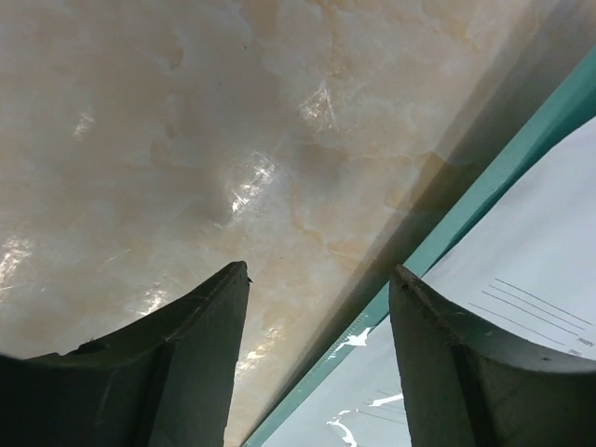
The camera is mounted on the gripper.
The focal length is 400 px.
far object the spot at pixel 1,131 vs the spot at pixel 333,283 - the spot at pixel 333,283
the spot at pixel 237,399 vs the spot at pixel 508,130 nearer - the spot at pixel 508,130
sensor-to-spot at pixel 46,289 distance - 0.16 m
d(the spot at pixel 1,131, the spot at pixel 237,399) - 0.18 m
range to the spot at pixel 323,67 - 0.13 m
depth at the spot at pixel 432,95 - 0.15 m
